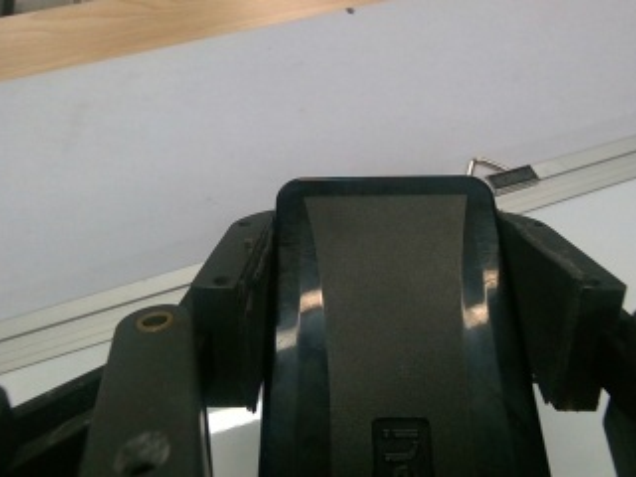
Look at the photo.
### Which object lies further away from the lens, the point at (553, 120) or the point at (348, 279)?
the point at (553, 120)

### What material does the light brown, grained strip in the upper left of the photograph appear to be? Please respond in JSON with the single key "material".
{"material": "wood"}

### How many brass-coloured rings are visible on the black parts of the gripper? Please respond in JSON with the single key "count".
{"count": 1}

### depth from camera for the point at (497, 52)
21.7 centimeters

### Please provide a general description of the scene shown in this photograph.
A dark object with a glossy border and a matte grey central panel is positioned between the black jaws of a gripper. Behind it are plain, pale surfaces crossed by a light metallic strip that runs diagonally. A small metal loop is attached near the strip on the right.

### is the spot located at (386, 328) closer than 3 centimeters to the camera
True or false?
false

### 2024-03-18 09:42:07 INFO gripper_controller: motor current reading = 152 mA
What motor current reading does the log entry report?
The log entry reports a motor current reading of 152 mA.

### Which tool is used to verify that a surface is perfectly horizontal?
A spirit level.

